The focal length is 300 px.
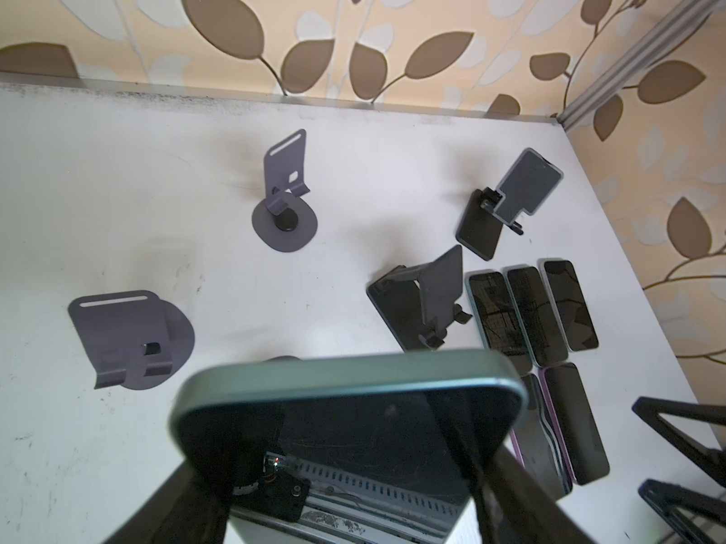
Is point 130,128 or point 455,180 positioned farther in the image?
point 455,180

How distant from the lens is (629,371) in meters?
0.530

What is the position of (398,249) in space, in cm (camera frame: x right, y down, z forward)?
(5.2, -3.2, 45.8)

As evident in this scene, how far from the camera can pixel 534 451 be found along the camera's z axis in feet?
1.363

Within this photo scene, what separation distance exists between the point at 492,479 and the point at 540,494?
1.2 centimetres

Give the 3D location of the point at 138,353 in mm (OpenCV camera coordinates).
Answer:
(-193, 65, 255)

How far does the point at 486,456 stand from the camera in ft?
0.245

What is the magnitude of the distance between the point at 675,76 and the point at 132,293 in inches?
36.63

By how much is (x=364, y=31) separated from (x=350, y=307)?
38.0 cm

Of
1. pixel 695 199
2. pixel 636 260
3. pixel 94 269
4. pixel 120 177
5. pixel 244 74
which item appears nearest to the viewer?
pixel 94 269

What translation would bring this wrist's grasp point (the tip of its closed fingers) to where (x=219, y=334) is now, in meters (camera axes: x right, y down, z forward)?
(-0.160, 0.015, 0.246)

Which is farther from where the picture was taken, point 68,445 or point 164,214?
point 164,214

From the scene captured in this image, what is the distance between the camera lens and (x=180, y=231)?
0.362 metres

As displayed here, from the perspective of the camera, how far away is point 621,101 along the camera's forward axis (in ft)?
2.221

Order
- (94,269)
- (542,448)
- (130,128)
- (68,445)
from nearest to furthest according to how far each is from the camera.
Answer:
1. (68,445)
2. (94,269)
3. (130,128)
4. (542,448)

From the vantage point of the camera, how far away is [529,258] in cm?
54.4

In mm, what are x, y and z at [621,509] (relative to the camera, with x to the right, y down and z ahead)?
(362, 311, 438)

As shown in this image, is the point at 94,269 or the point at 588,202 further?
the point at 588,202

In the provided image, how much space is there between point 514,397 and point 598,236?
729 mm

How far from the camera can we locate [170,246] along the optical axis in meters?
0.353

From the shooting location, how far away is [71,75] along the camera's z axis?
395 millimetres

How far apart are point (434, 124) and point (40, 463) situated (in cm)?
67.6

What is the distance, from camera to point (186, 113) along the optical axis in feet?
1.369

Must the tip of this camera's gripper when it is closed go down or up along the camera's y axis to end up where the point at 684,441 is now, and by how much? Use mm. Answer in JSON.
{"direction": "down", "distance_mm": 72}

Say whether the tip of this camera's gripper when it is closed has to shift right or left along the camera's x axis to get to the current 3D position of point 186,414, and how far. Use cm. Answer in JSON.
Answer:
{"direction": "left", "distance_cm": 2.8}

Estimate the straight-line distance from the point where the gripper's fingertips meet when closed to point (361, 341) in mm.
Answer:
300

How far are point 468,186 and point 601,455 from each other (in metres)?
0.434
